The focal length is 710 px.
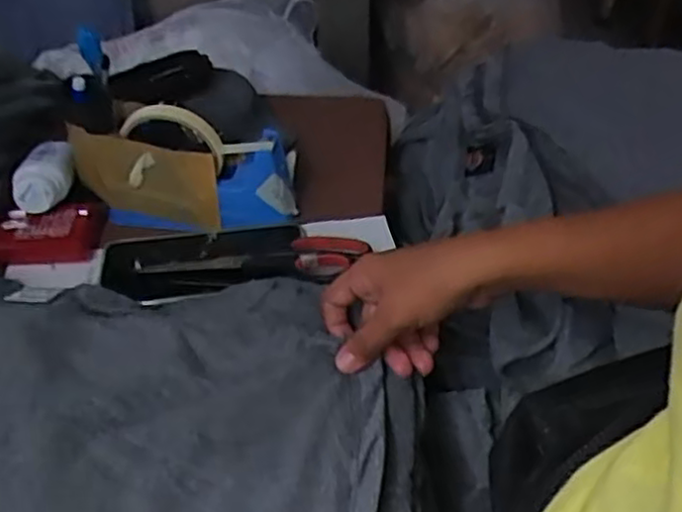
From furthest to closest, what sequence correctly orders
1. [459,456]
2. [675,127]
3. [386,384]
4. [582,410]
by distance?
1. [675,127]
2. [459,456]
3. [386,384]
4. [582,410]

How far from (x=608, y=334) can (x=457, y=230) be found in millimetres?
160

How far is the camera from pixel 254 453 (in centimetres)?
41.8

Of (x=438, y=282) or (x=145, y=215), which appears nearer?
(x=438, y=282)

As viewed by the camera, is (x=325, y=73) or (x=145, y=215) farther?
(x=325, y=73)

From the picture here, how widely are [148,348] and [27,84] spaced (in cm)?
38.8

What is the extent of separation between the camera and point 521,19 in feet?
4.273

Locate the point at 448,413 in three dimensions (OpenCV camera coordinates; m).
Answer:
(0.082, 0.120, 0.544)

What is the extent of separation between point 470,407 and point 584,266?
16.5 centimetres

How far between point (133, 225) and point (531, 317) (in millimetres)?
344

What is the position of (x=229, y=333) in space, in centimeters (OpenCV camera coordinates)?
(-7.4, 5.1, 47.2)

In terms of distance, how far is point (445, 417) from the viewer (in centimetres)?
54.6

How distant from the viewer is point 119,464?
15.73 inches

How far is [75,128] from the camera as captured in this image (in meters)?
0.577

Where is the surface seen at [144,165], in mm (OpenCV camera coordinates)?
(-161, -74, 581)

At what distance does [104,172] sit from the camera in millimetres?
598

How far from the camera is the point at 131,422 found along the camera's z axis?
423 millimetres

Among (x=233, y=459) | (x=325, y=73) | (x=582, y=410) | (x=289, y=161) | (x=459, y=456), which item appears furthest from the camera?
(x=325, y=73)

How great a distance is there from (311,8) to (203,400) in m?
0.717

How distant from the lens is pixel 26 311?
49.7cm

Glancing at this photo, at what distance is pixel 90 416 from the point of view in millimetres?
417

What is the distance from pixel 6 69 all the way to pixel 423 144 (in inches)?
16.81

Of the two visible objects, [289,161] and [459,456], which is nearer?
[459,456]
